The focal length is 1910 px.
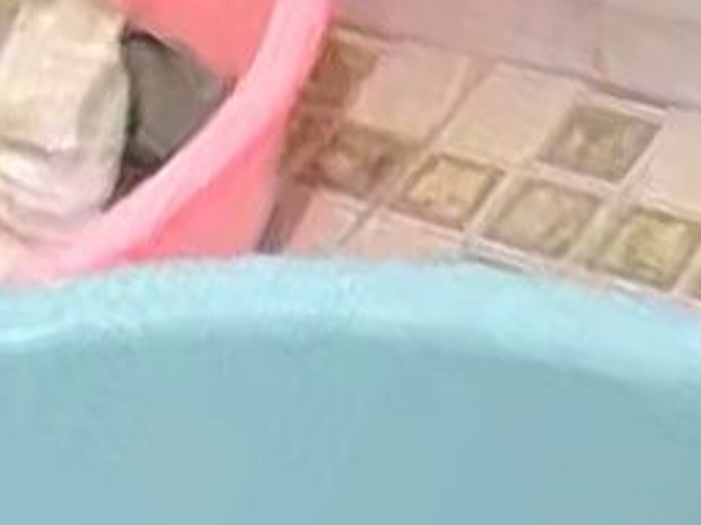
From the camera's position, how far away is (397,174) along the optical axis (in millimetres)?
842

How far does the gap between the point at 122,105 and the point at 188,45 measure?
0.142 feet

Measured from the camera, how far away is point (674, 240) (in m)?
0.79

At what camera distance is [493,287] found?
49.2 cm

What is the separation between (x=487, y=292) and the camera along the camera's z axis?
1.611 ft

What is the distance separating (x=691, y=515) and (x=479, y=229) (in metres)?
0.35

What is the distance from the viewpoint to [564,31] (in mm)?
857

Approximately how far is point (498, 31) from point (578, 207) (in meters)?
0.12

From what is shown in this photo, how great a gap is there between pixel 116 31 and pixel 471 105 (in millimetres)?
167

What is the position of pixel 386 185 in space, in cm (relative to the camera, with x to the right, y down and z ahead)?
(1.6, -3.4, 83.9)

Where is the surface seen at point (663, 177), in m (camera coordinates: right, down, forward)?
(0.142, -0.039, 0.861)

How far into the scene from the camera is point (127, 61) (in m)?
0.86

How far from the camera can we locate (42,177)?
0.80 m

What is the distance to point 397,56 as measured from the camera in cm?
92.1

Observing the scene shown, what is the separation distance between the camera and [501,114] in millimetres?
900

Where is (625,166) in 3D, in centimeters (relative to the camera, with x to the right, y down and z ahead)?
(12.5, -4.4, 86.7)

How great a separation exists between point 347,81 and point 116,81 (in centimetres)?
12.3
